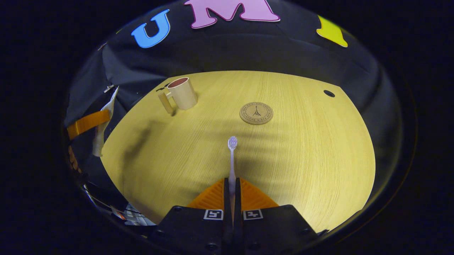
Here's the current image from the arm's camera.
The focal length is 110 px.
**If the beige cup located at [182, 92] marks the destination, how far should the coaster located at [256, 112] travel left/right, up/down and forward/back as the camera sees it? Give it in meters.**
0.211 left / 0.070 up / 0.003 forward

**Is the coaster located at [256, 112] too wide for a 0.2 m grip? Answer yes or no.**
no

